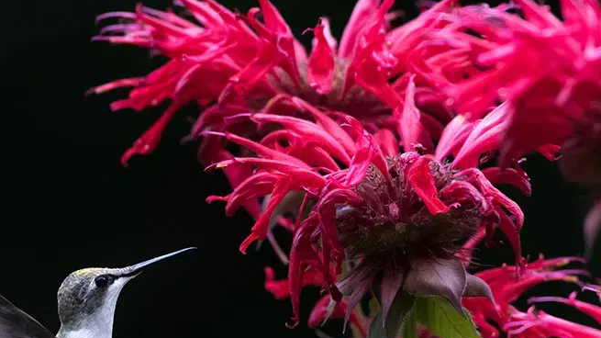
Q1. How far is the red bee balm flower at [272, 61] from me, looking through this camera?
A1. Roughly 39.0 cm.

